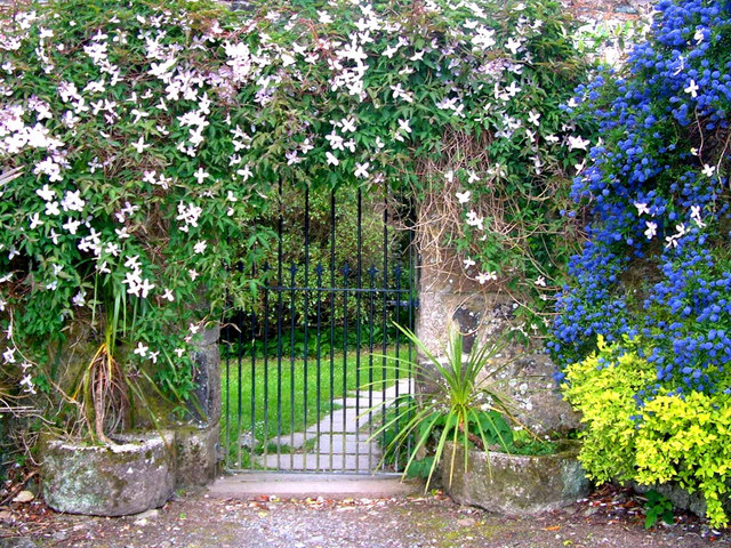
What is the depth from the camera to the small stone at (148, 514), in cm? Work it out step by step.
Opposite edges: (134, 516), (158, 513)
Physical span across the view ≈ 13.7 cm
Span in the image = √((158 - 134)² + (516 - 513)²) = 24 px
Focal length ≈ 770 px
Distance from the camera = focal length · physical span / span in the image = 770 · 13.7 / 24 = 439.5 cm
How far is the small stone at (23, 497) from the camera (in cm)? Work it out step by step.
Opposite edges: (12, 499), (34, 495)
Physical span across the view ≈ 13.2 cm
Span in the image = √((34 - 12)² + (499 - 495)²) = 22 px
Distance from the camera = focal length · physical span / span in the image = 770 · 13.2 / 22 = 462.0 cm
